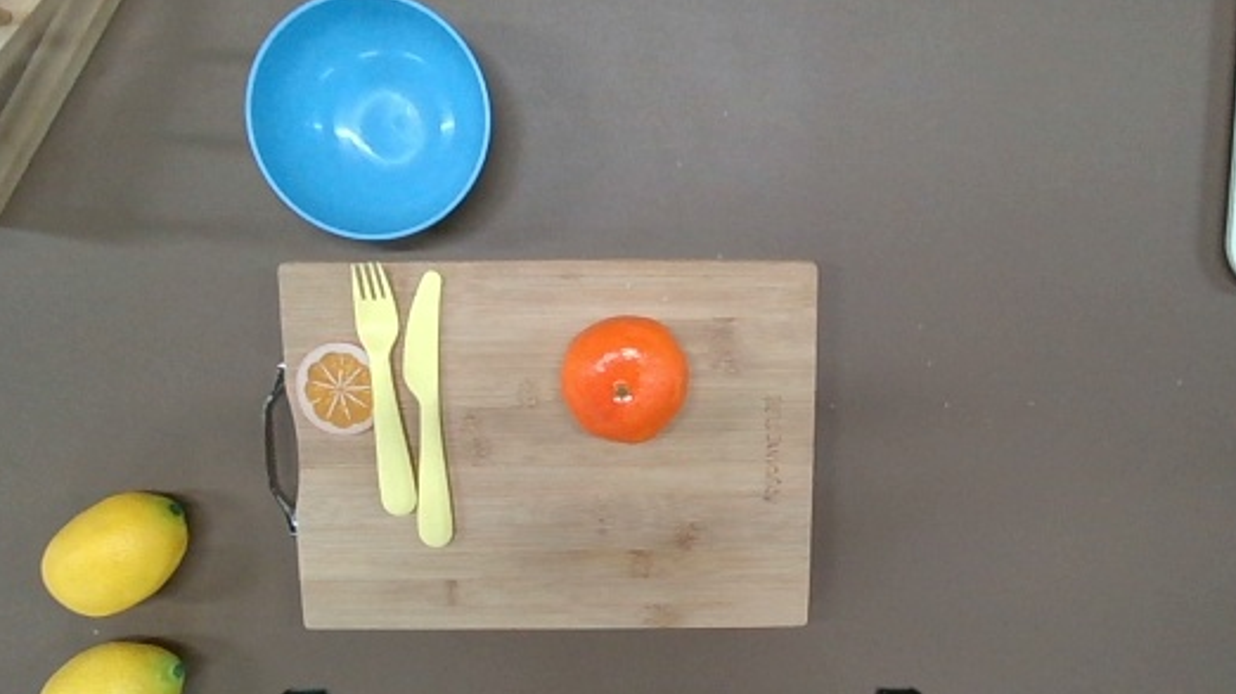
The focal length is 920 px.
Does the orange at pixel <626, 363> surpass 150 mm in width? No
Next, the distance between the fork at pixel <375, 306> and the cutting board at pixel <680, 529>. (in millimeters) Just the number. 234
